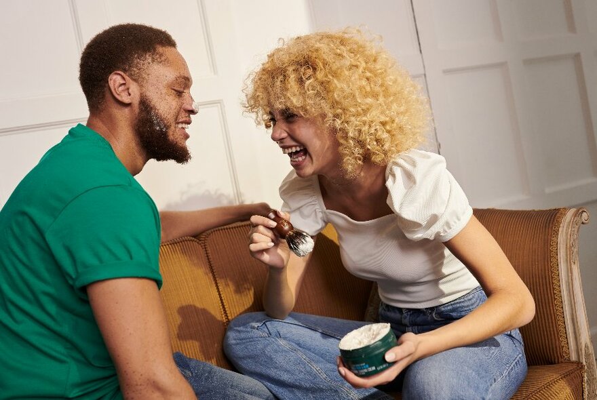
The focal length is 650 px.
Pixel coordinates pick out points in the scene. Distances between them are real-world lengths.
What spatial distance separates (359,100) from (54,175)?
846 millimetres

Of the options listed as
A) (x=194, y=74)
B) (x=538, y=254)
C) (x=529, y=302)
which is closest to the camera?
(x=529, y=302)

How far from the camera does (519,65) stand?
123 inches

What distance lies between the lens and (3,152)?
2.12 m

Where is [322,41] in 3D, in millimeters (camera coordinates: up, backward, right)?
(448, -1820, 68)

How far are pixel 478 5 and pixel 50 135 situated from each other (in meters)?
2.05

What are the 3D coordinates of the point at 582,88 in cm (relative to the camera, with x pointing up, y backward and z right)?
(57, -329, 144)

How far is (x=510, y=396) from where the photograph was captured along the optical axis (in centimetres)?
161

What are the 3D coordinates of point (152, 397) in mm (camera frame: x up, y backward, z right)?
(-351, -1147, -259)

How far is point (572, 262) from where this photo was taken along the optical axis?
1.87m

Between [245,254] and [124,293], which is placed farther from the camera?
[245,254]

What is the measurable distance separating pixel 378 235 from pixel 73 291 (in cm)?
88

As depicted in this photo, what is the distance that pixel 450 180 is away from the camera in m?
1.63

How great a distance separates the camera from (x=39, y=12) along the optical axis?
2.16 metres

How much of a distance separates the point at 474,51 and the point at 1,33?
202cm

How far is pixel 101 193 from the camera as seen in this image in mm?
1179

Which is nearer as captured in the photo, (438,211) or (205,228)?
(438,211)

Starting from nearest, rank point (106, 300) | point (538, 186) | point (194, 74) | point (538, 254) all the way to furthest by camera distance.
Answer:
point (106, 300) → point (538, 254) → point (194, 74) → point (538, 186)

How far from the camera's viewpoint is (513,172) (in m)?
3.14

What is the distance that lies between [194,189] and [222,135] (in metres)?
0.23

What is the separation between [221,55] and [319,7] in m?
0.50

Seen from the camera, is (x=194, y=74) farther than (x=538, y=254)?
Yes

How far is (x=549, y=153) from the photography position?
3.22 m
